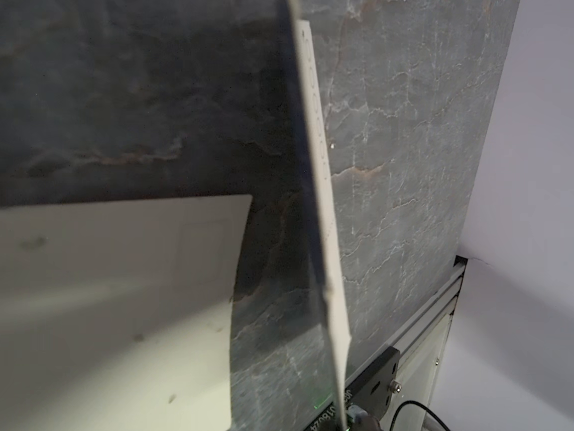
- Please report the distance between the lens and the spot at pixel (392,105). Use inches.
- About 7.2 in from the camera.
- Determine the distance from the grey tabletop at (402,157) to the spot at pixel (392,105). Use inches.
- The distance is about 1.4 in.
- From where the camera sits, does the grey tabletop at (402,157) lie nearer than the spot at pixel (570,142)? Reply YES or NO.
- YES
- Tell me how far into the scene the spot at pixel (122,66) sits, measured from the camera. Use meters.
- It's roughly 0.087 m from the lens.
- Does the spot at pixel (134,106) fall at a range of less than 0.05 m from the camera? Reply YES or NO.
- NO
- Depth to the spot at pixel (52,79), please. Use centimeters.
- Approximately 7.9 cm.
